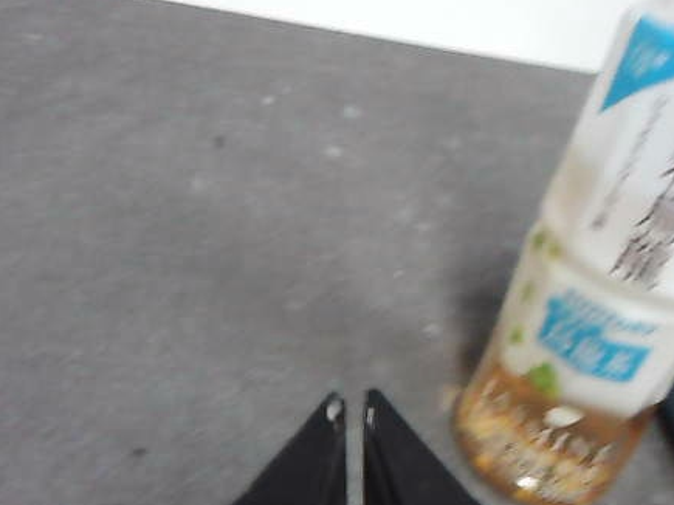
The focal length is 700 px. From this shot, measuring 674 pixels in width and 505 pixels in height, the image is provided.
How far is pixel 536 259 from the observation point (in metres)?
0.233

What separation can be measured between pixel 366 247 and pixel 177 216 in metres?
0.104

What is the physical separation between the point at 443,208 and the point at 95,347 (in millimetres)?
234

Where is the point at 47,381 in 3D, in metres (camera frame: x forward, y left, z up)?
(0.273, 0.110, -0.049)

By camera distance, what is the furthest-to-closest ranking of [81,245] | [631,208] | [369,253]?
[369,253] → [81,245] → [631,208]

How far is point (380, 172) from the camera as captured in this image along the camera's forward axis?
46.4cm

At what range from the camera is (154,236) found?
1.185 ft

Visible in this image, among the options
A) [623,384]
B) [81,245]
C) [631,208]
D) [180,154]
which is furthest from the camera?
[180,154]

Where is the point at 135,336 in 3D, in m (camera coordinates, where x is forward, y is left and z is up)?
(0.301, 0.085, -0.036)

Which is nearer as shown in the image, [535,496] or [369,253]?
[535,496]

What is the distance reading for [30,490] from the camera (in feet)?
0.772

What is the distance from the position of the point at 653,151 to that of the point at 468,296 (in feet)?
0.616

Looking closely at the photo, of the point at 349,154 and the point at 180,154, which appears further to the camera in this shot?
the point at 349,154

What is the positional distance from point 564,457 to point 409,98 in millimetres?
396

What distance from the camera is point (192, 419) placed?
10.67 inches

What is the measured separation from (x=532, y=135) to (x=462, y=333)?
27.9cm

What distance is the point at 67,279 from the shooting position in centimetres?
32.2

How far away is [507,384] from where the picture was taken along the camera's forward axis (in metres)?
0.251

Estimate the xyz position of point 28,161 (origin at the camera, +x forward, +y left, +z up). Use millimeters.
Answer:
(397, 171, 50)

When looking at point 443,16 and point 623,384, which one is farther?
point 443,16

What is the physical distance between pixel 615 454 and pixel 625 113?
0.392 ft

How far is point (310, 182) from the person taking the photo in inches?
17.21

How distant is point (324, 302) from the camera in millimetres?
342
